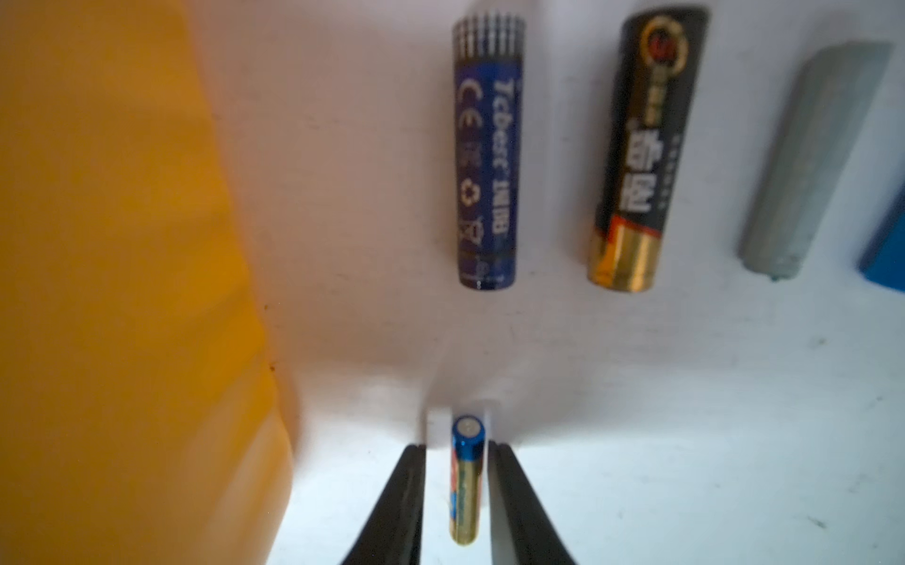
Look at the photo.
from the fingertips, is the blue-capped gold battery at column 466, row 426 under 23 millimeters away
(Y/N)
Y
